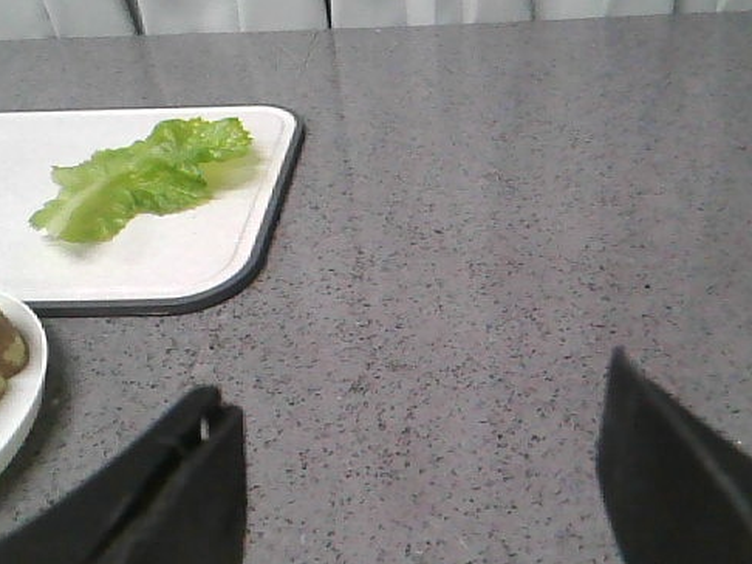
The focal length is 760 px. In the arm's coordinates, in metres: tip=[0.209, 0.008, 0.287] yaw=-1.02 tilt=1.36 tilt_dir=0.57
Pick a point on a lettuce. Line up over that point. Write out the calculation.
Lettuce: at (153, 175)
Going straight down, the gripper lands: below the image
Offset right in the image ≈ -0.182 m
Offset up in the image ≈ 0.358 m
Image right, in the arm's axes = (cos(yaw), sin(yaw)) = (cos(-1.02), sin(-1.02)) = (0.523, -0.852)
Image up, in the arm's axes = (-sin(yaw), cos(yaw)) = (0.852, 0.523)
Move = offset right × image right + offset up × image up = -0.182 × (0.523, -0.852) + 0.358 × (0.852, 0.523) = (0.210, 0.342) m
New position = tip + move = (0.209, 0.008) + (0.210, 0.342) = (0.419, 0.350) m
Length of the move = √(0.210² + 0.342²) = 0.401 m
Lined up already (within 0.02 m)? 0.401 ≥ 0.02, so no
